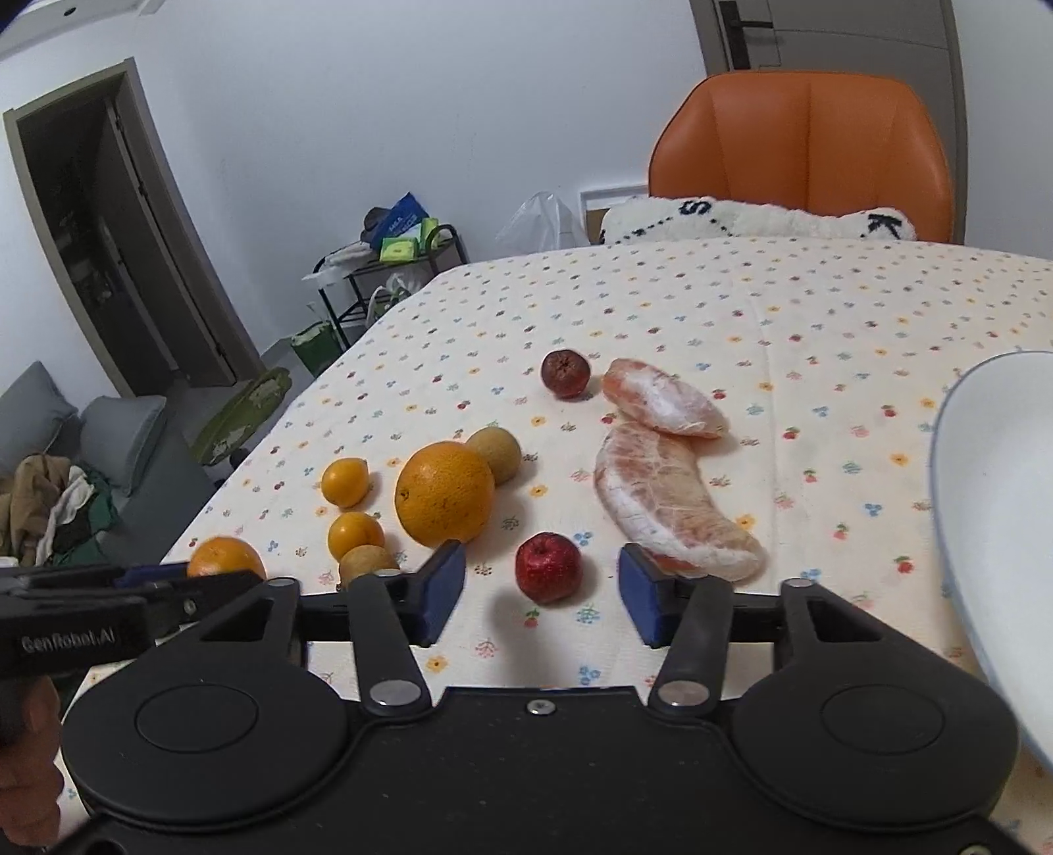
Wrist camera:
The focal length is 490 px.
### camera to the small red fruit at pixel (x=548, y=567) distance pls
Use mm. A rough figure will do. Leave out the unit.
163

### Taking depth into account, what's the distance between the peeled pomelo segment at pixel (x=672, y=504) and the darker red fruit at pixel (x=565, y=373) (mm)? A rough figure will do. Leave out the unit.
106

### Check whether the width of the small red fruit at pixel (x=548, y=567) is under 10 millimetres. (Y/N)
N

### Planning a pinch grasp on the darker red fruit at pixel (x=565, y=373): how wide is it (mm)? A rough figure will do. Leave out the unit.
26

